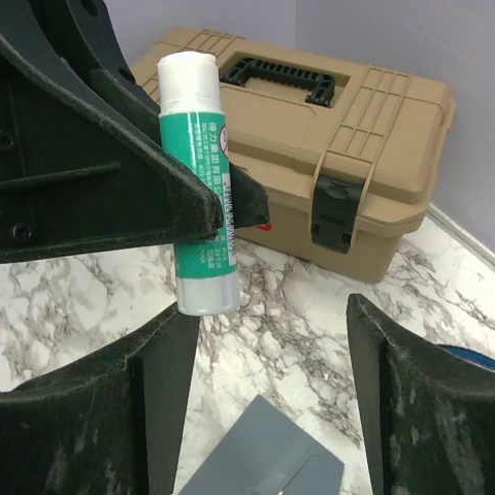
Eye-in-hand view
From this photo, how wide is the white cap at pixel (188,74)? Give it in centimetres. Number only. 1.7
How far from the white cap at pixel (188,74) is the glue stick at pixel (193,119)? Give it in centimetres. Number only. 1.2
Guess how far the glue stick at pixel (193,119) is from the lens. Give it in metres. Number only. 0.113
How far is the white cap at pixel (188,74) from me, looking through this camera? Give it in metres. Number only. 0.112
